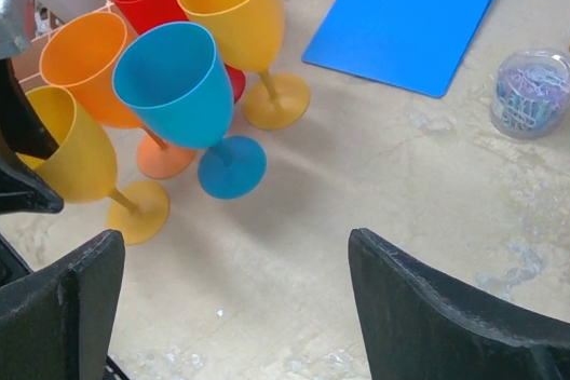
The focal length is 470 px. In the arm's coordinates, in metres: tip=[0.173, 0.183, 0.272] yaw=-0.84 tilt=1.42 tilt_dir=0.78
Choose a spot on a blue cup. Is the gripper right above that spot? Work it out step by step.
Blue cup: at (173, 84)
Where the gripper would land: (346, 366)
Gap right in the image ≈ -0.107 m
Gap up in the image ≈ 0.218 m
Image right, in the arm's axes = (cos(yaw), sin(yaw)) = (cos(-0.84), sin(-0.84)) = (0.667, -0.745)
Image up, in the arm's axes = (-sin(yaw), cos(yaw)) = (0.745, 0.667)
Move = gap right × image right + gap up × image up = -0.107 × (0.667, -0.745) + 0.218 × (0.745, 0.667) = (0.091, 0.225) m
New position = tip + move = (0.173, 0.183) + (0.091, 0.225) = (0.264, 0.408) m
Distance to move = √(0.091² + 0.225²) = 0.243 m
Lined up (within 0.02 m)? 0.243 ≥ 0.02, so no
